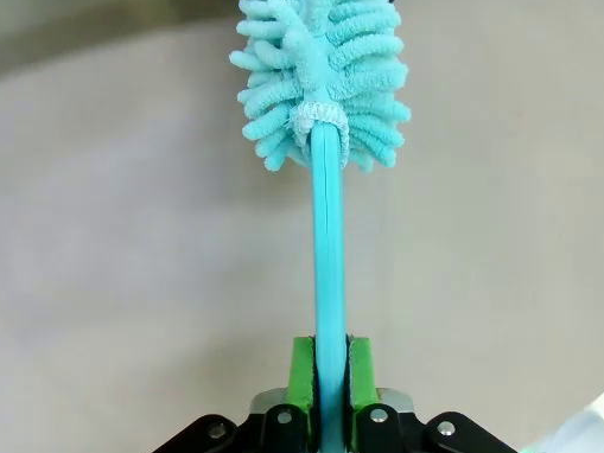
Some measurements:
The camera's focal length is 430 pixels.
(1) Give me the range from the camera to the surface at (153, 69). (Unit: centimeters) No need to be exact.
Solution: Approximately 28 centimeters.
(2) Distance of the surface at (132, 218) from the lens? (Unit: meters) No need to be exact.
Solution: About 0.27 meters from the camera.
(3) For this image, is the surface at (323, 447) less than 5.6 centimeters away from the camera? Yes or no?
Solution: no
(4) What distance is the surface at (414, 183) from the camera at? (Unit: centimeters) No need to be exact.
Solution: Roughly 32 centimeters from the viewpoint.
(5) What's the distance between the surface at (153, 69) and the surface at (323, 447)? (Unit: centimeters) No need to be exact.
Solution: I'd say 26 centimeters.
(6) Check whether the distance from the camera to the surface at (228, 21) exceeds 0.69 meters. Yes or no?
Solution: no
